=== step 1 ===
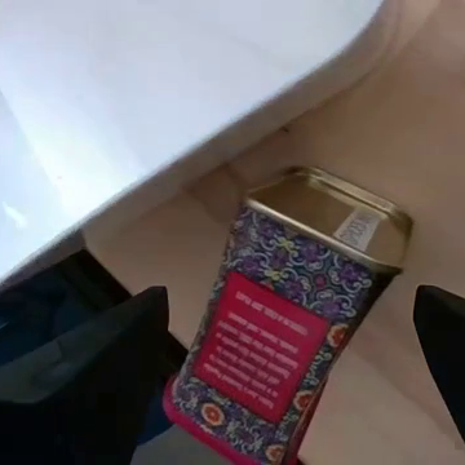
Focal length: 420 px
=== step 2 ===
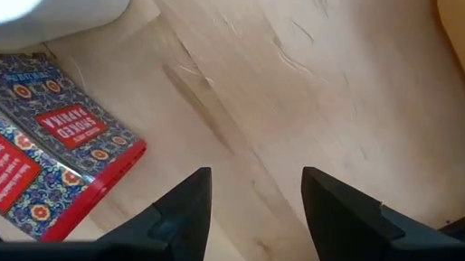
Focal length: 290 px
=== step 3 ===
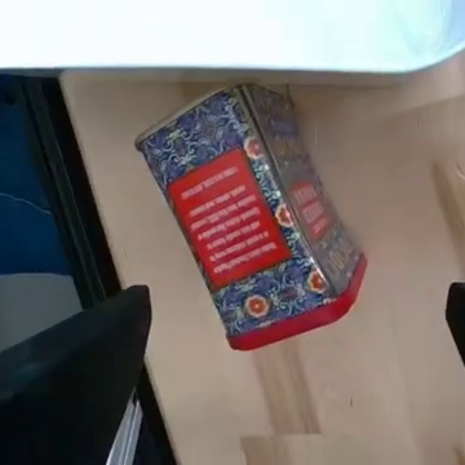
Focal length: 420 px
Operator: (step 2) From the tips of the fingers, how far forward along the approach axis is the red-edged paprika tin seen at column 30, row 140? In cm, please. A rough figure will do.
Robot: Roughly 1 centimetre.
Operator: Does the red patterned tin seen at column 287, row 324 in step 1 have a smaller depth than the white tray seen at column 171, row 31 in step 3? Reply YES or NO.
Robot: YES.
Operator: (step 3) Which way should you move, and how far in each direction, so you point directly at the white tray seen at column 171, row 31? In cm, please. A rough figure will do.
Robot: 5 centimetres to the left, 8 centimetres up.
